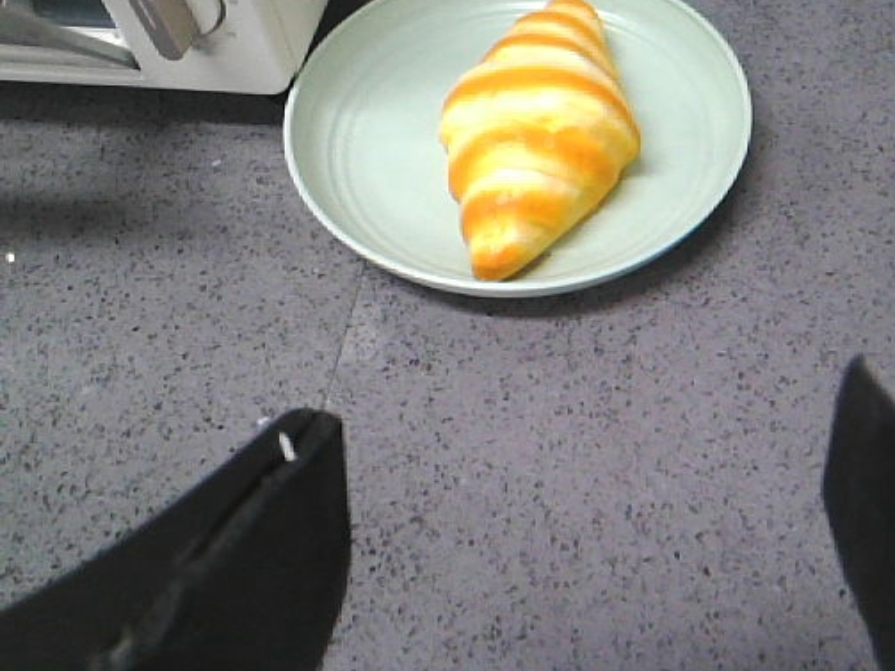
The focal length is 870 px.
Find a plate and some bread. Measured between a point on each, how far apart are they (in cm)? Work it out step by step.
Plate: pixel (365, 157), depth ~ 38.4 cm
Bread: pixel (540, 132), depth ~ 33.5 cm
Offset across the image ~ 7.8 cm
Depth offset = 38.4 - 33.5 = 4.9 cm
Distance = sqrt(offset across the image**2 + depth offset**2) = sqrt(7.8**2 + 4.9**2) = 9.2 cm
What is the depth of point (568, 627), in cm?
26.9
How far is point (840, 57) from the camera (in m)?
0.424
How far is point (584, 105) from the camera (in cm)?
33.8
